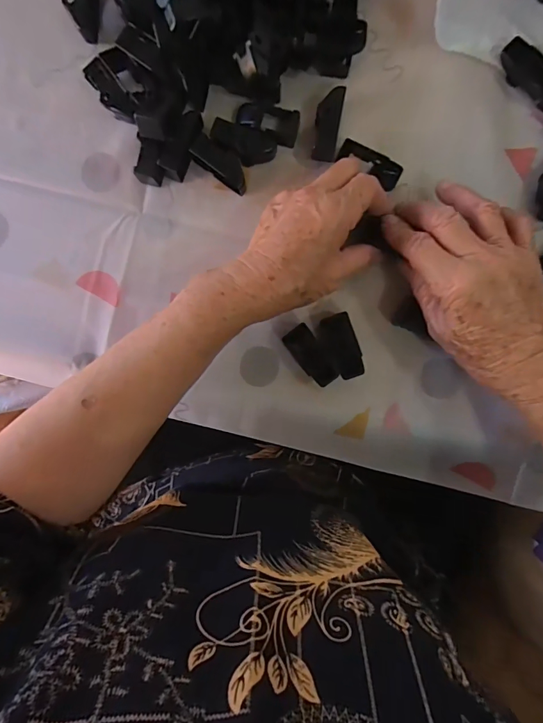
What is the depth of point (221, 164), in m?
0.314
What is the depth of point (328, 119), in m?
0.311
